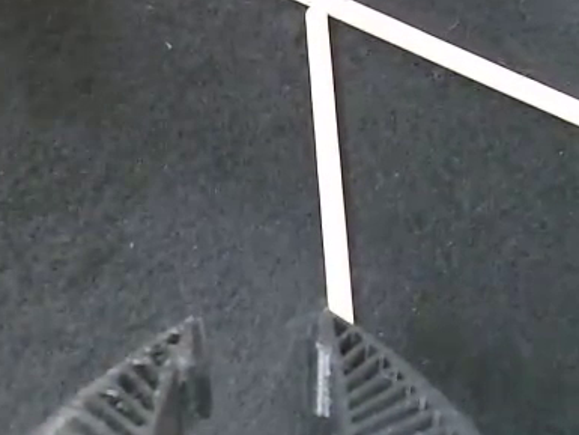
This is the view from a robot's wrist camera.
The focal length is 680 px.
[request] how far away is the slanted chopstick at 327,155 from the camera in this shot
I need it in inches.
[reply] Approx. 7.2 inches
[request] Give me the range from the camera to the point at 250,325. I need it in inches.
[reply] Approx. 6.7 inches
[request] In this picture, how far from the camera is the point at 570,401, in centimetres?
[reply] Approx. 17.1 centimetres
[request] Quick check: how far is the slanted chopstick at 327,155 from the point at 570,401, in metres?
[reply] Approx. 0.087 metres
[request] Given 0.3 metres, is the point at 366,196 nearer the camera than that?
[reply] Yes
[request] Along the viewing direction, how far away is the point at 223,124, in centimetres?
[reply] Approx. 18.2 centimetres
